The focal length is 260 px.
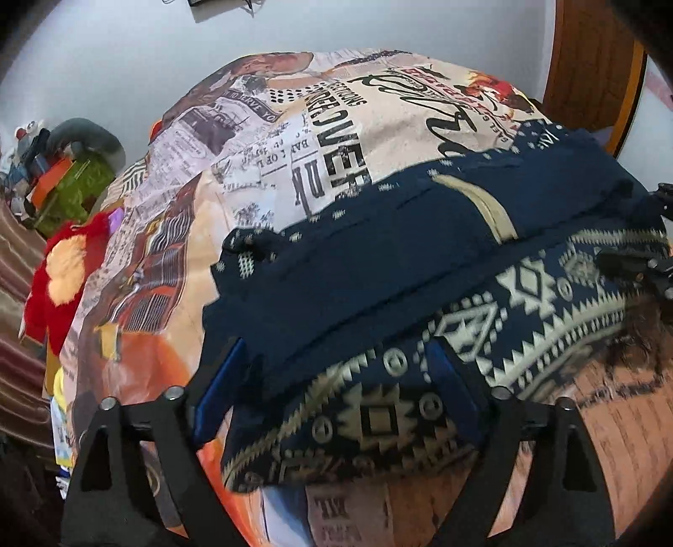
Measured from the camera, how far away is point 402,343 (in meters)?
0.108

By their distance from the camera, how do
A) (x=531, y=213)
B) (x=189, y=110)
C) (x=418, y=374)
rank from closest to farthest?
(x=418, y=374) < (x=531, y=213) < (x=189, y=110)

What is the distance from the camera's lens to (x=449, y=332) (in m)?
0.106

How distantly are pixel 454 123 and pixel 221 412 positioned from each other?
336mm

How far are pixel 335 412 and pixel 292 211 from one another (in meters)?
0.209

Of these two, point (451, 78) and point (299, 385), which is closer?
point (299, 385)

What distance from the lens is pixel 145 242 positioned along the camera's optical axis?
0.873 feet

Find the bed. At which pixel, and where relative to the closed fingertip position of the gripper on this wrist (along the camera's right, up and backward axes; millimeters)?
[337, 139], offset (-2, 176, -124)

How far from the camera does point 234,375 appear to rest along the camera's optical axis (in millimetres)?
89

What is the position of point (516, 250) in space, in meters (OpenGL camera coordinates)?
(0.093, 0.010, -0.112)

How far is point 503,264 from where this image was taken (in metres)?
0.111

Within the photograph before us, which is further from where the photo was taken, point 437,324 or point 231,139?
point 231,139

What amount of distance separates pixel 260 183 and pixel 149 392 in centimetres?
24.9

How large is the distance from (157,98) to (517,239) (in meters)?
1.559

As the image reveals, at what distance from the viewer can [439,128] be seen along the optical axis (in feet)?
0.818

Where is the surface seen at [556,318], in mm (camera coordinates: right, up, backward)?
(105, -23, -90)

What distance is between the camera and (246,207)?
0.280 metres

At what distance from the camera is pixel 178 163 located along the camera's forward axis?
1.191 ft
